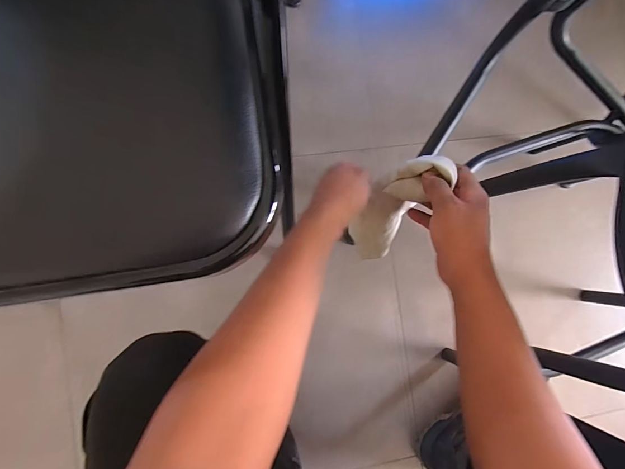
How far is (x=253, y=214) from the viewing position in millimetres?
240

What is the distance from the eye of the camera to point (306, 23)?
0.691 meters

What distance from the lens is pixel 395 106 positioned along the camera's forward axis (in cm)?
70.9

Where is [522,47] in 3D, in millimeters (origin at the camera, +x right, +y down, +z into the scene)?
(428, -380, 713)

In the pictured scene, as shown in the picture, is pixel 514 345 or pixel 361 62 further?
pixel 361 62

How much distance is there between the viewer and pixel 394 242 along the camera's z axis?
2.226ft

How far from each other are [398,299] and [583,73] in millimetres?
457

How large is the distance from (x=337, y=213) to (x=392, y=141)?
0.403 meters

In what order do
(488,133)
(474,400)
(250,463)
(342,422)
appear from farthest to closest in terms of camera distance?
(488,133), (342,422), (474,400), (250,463)

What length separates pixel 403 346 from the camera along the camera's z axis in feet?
2.241

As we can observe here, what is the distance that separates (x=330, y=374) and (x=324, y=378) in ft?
0.043

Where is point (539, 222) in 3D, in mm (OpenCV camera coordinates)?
(467, -24, 711)

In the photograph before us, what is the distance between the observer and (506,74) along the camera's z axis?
29.33 inches

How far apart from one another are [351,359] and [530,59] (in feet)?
2.328

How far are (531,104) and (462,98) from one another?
0.393 m

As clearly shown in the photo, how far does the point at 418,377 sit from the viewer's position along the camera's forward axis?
26.68 inches

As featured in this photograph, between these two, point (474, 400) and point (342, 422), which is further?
point (342, 422)

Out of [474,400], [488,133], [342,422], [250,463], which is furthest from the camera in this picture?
[488,133]

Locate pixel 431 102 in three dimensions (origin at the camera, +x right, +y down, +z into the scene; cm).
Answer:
(24.0, -26.5, 70.4)

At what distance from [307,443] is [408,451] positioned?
198 mm

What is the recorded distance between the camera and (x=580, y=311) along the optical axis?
712 millimetres

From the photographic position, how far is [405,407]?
67.5cm

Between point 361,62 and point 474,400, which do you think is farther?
point 361,62
